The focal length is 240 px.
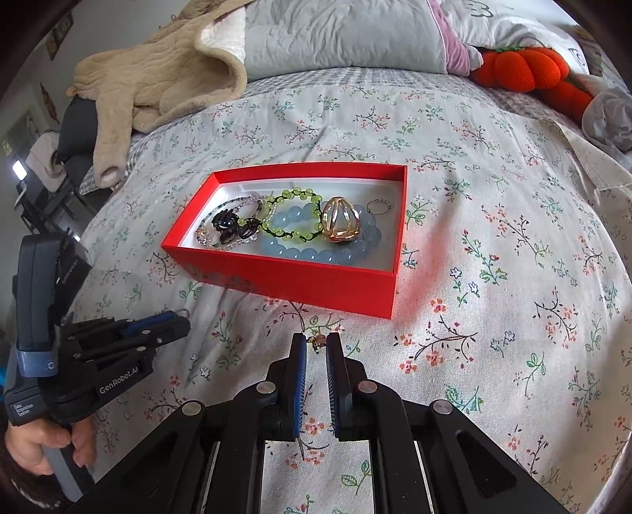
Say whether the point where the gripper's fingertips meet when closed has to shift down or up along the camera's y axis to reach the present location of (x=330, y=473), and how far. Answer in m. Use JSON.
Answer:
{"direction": "down", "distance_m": 0.078}

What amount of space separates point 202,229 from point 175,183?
0.217 m

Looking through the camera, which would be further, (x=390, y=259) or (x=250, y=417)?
(x=390, y=259)

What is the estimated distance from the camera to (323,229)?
0.508ft

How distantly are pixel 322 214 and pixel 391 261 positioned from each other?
0.056m

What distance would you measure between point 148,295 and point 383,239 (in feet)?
0.779

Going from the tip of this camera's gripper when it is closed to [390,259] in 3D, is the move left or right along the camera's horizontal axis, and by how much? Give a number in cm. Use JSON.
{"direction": "right", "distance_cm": 3.9}

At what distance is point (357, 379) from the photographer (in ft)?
0.280

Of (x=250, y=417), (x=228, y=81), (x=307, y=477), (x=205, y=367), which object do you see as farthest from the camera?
(x=228, y=81)

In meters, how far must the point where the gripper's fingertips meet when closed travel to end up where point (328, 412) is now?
0.047

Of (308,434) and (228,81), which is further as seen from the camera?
(228,81)

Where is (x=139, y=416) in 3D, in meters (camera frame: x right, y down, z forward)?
(-0.155, 0.120, 0.145)

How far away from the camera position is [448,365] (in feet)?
0.437

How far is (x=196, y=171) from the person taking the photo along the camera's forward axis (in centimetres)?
33.8

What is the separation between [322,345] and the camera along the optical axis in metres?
0.156

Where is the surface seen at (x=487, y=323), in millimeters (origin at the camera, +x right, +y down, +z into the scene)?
(122, 32, 142)

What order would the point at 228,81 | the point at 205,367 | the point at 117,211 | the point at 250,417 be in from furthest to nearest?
1. the point at 228,81
2. the point at 117,211
3. the point at 205,367
4. the point at 250,417

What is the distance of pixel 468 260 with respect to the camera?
164 mm

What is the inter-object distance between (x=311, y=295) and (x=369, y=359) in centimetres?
5.6

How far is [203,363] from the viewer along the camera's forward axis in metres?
0.172

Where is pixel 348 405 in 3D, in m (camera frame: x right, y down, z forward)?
(0.010, 0.042, 0.072)

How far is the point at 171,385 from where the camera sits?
0.538ft

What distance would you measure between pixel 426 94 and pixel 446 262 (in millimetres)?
332

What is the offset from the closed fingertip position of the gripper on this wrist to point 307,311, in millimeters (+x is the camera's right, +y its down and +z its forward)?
(-8, -13, 42)

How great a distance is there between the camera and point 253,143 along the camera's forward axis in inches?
14.47

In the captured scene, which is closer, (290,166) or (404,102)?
(290,166)

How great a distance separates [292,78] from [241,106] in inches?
8.47
